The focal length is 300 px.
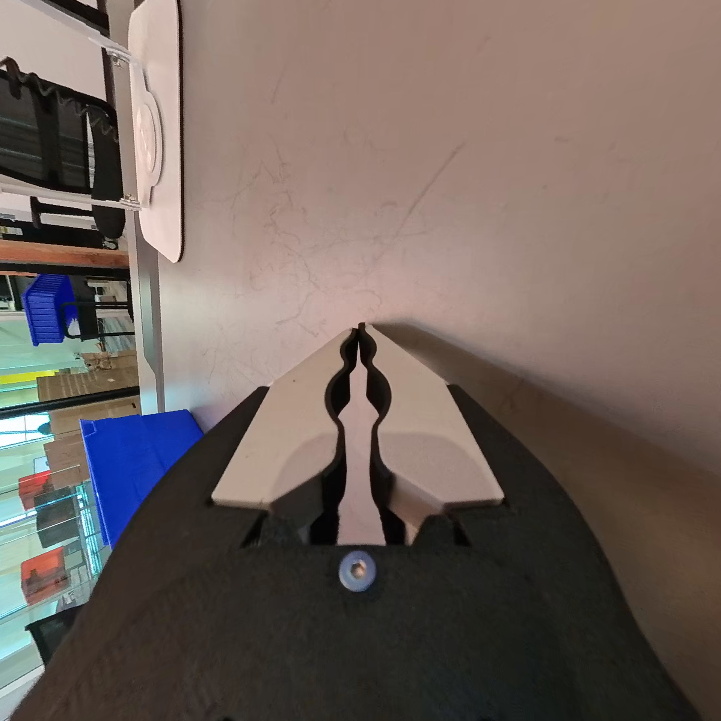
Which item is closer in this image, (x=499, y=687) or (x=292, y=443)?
(x=499, y=687)

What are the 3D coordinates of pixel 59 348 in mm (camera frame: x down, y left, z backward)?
(-158, 4005, -4030)

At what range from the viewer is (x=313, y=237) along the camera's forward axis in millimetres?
172

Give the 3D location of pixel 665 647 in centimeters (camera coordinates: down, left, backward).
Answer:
(8.3, -8.8, -8.7)

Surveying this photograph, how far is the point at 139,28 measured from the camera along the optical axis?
30.7 cm

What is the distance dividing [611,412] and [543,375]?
20mm

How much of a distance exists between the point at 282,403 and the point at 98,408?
12.259 feet

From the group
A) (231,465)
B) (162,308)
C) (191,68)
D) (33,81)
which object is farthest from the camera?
(33,81)

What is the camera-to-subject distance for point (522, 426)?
4.21 inches

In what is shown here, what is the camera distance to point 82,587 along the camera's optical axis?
3.814m

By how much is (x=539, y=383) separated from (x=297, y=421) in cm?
8.0

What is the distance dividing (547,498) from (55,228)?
4.189 metres

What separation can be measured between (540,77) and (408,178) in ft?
0.161

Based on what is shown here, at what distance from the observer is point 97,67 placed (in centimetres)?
300.4

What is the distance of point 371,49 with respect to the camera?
12.8 cm

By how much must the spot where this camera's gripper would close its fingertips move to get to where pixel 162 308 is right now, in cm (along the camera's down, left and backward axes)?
(-5.6, 27.4, -26.6)

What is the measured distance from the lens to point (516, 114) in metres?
0.095

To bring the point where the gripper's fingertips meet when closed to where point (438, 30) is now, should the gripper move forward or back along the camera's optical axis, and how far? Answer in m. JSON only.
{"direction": "back", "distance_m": 0.044}

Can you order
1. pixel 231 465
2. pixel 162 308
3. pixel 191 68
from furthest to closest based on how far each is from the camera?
pixel 162 308, pixel 191 68, pixel 231 465

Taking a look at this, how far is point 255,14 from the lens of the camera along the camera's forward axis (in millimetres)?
179

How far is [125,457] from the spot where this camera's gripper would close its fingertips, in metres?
0.292

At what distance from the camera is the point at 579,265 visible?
8.9 cm

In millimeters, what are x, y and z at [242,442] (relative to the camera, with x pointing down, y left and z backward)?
(21, 30, -76)

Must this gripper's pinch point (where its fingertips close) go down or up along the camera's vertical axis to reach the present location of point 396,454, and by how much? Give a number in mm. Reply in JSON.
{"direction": "down", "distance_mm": 38}

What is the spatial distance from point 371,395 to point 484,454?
4.6cm

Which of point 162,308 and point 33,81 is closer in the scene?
point 162,308

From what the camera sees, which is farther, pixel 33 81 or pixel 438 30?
pixel 33 81
